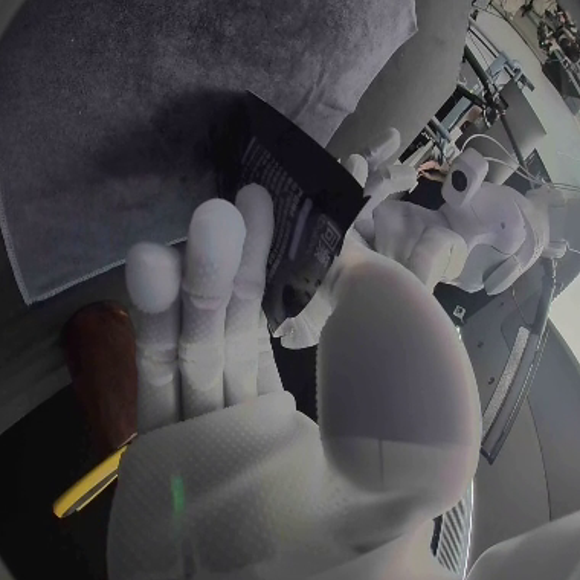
**closer to camera: the spot at x=234, y=125 or the spot at x=394, y=116?**
The spot at x=234, y=125.

**Guess how far the spot at x=112, y=220 is from the lens. Answer in centimeters.**
About 11 centimetres.

**Which is further into the scene, the spot at x=205, y=130 or the spot at x=382, y=81?**
The spot at x=382, y=81.

**What's the range from the camera to the spot at x=191, y=145 in centimeters?**
About 12 centimetres.

**Report the depth value at the spot at x=116, y=252. Answer in centimeters.**
About 13 centimetres.

